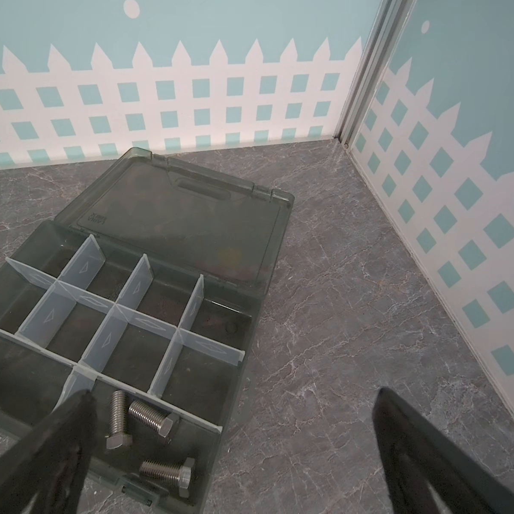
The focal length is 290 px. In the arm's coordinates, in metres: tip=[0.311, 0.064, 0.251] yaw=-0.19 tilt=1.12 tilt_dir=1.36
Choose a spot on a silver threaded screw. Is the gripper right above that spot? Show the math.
Silver threaded screw: pixel (120, 440)
Spot straight below the gripper: (223, 459)
Offset right in the image ≈ -0.095 m
Offset up in the image ≈ 0.012 m
Image right, in the arm's axes = (cos(yaw), sin(yaw)) = (cos(-0.19), sin(-0.19)) = (0.982, -0.189)
Image up, in the arm's axes = (-sin(yaw), cos(yaw)) = (0.189, 0.982)
Move = offset right × image right + offset up × image up = -0.095 × (0.982, -0.189) + 0.012 × (0.189, 0.982) = (-0.091, 0.030) m
Target = tip + move = (0.311, 0.064) + (-0.091, 0.030) = (0.220, 0.094) m
Length of the move = √((-0.091)² + 0.030²) = 0.096 m
Lined up (within 0.02 m)? 0.096 ≥ 0.02, so no
